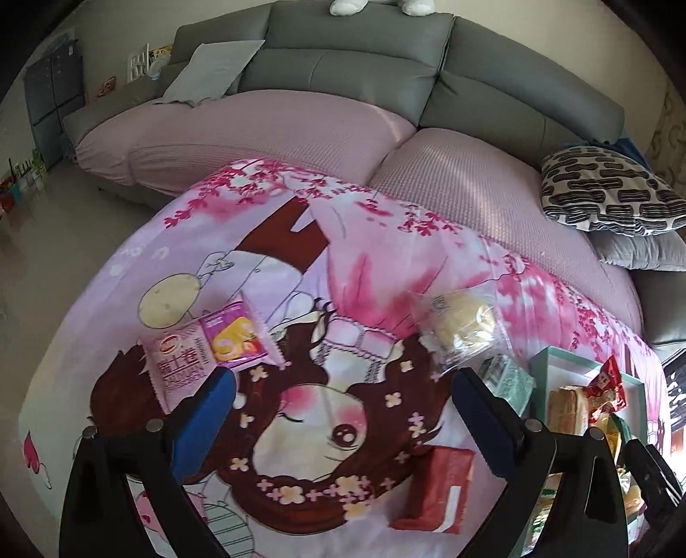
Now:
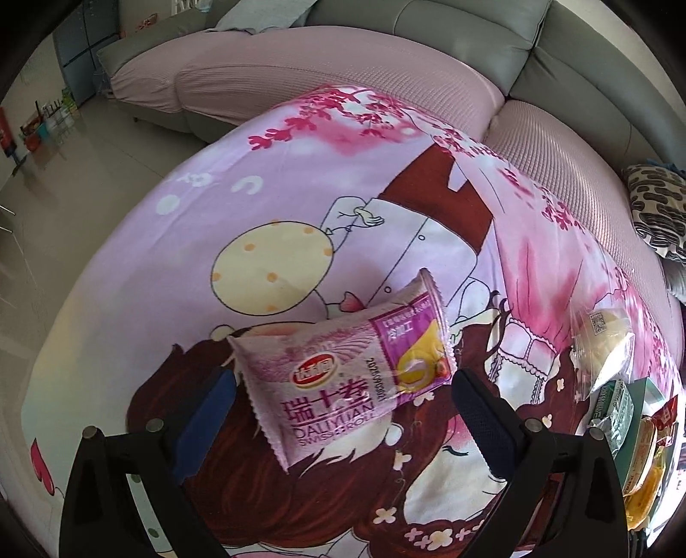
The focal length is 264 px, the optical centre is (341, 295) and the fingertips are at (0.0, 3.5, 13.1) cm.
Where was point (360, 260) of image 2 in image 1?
[214, 291]
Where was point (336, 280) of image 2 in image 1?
[200, 304]
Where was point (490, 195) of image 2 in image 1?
[333, 227]
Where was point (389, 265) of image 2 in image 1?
[232, 291]
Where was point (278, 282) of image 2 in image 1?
[170, 309]
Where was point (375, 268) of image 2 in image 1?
[222, 295]
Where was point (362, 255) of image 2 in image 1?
[216, 288]
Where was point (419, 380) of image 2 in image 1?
[230, 352]
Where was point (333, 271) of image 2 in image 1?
[199, 299]
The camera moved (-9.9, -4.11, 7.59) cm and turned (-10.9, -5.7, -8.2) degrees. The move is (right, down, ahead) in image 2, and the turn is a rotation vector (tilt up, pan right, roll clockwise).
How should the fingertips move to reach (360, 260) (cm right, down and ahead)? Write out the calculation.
Same point in image 1: (214, 291)
Lens distortion: too large to triangulate
Depth by eye: about 14.9 cm
Right of the camera = (x - centre x) * depth / focal length = (360 - 341) * 14.9 / 264 = 1.1 cm
Down from the camera = (y - centre y) * depth / focal length = (260 - 295) * 14.9 / 264 = -2.0 cm
From the fingertips = (right, down, depth) - fingertips = (1.1, -2.0, 14.9) - (0.0, 3.5, 13.1) = (1.1, -5.5, 1.8) cm
Would the fingertips close on that exact spot? no
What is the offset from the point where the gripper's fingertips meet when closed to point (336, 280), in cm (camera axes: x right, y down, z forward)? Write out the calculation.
Same point in image 1: (200, 304)
Lens distortion: too large to triangulate
Depth by eye: about 14.3 cm
Right of the camera = (x - centre x) * depth / focal length = (336 - 341) * 14.3 / 264 = -0.3 cm
Down from the camera = (y - centre y) * depth / focal length = (280 - 295) * 14.3 / 264 = -0.8 cm
From the fingertips = (right, down, depth) - fingertips = (-0.3, -0.8, 14.3) - (0.0, 3.5, 13.1) = (-0.3, -4.3, 1.2) cm
Would the fingertips close on that exact spot? no
